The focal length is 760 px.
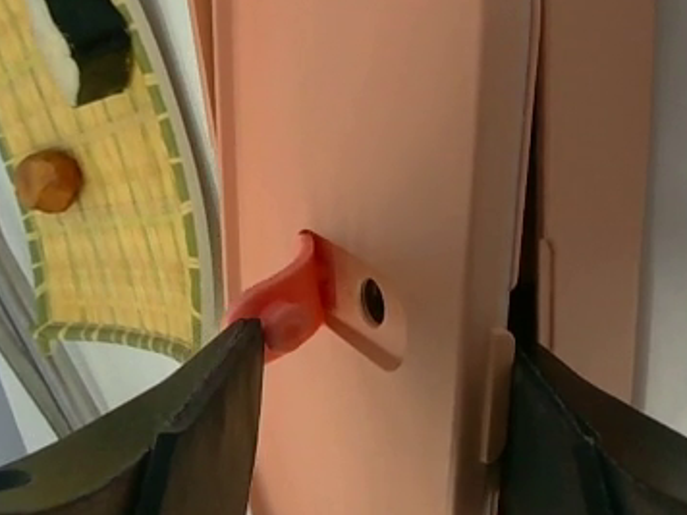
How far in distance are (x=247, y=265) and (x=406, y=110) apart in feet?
0.265

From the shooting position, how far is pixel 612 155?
0.432ft

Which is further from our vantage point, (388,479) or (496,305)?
(388,479)

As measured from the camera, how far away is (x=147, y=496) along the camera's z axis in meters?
0.078

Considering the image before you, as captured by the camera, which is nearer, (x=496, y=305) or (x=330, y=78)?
(x=496, y=305)

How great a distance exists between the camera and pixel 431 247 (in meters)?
0.123

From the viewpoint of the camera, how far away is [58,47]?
27.1 centimetres

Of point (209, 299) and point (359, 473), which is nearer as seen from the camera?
point (359, 473)

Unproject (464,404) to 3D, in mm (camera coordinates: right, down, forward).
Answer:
(20, 24, 124)

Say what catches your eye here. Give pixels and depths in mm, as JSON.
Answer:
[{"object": "white-and-dark block", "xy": [83, 31], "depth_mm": 266}]

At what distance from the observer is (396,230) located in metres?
0.131

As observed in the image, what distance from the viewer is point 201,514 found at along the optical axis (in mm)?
99

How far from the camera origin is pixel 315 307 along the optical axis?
15.7cm

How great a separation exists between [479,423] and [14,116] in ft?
1.199

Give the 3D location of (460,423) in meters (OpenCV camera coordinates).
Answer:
(0.019, 0.028, 0.126)

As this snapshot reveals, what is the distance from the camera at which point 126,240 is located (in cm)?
36.0

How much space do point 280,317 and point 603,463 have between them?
8.5 cm

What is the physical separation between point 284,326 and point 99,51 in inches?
6.40
